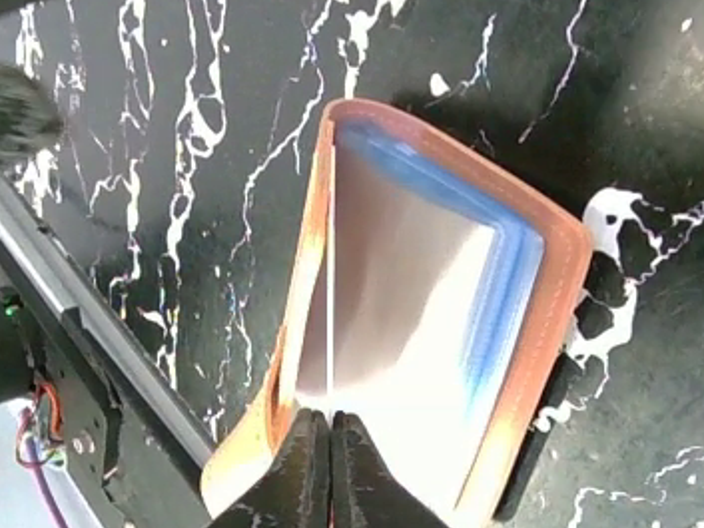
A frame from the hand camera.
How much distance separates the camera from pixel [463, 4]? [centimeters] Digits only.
19.0
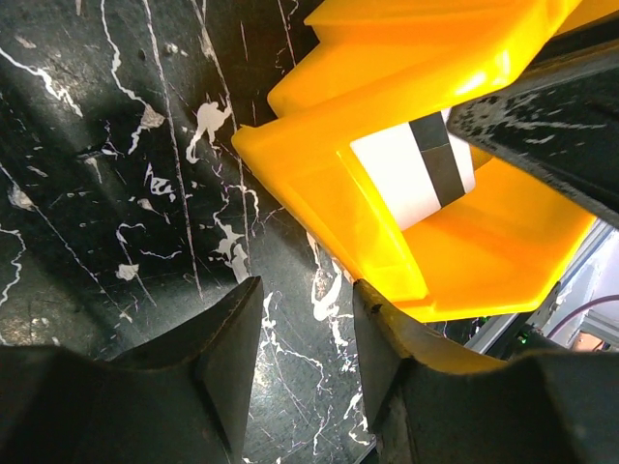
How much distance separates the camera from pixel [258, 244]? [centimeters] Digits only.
15.1
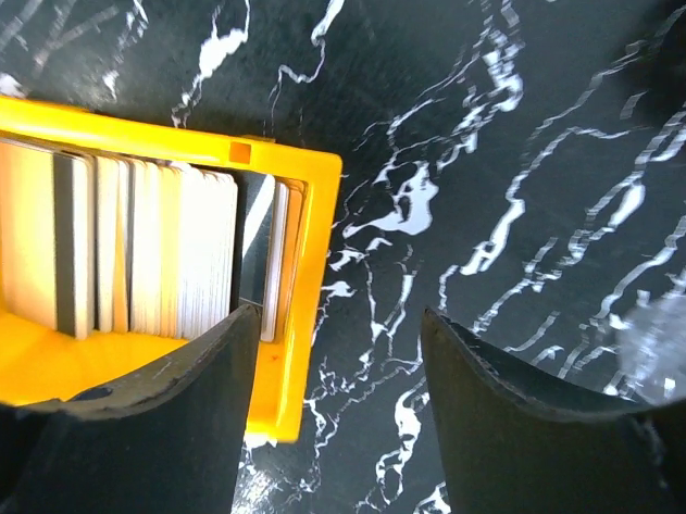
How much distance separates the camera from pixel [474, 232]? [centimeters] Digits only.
24.3
